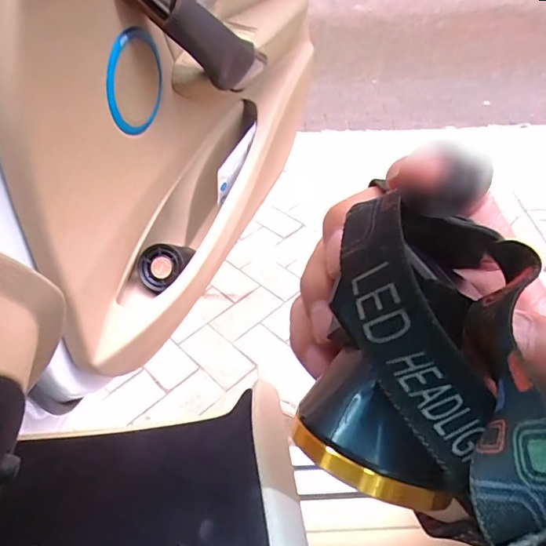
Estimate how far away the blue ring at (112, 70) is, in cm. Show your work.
Opposite edges: (134, 26), (134, 136)
Real span ≈ 13.1 cm
Span in the image = 136 - 26 = 110 px
Focal length ≈ 440 px
Depth = focal length * real span / span in the image = 440 * 13.1 / 110 = 52.4 cm
